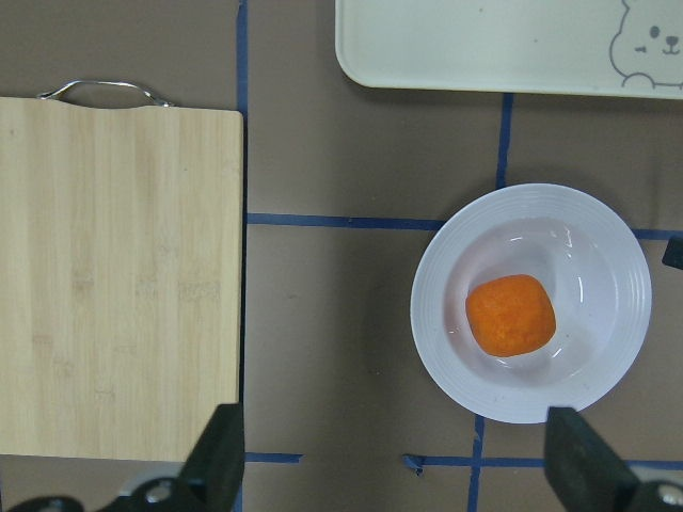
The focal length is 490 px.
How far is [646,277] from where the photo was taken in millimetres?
452

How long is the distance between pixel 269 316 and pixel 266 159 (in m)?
0.148

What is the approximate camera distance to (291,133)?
17.78 inches

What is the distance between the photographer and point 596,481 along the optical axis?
0.117 m

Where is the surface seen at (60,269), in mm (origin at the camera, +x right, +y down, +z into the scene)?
(-258, 10, 449)

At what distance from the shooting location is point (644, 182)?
472 millimetres

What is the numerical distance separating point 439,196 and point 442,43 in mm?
137

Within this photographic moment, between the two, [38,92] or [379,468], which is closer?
[38,92]

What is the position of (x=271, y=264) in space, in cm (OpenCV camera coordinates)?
(-6.9, 0.6, 46.8)

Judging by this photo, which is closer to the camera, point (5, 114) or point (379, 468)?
point (5, 114)

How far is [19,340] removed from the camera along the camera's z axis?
45.8 centimetres

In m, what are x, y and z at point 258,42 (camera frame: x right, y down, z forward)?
(-0.076, -0.192, 0.439)

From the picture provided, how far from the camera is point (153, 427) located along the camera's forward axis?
47.3cm

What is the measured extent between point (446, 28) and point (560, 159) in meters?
0.161

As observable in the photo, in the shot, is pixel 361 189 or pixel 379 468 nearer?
pixel 361 189

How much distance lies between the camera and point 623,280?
17.97 inches

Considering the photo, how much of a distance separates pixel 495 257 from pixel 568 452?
0.348 m

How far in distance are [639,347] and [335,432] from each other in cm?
30.1

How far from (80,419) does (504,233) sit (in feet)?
1.428

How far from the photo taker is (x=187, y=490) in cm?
10.8

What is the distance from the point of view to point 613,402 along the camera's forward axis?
50.3 centimetres
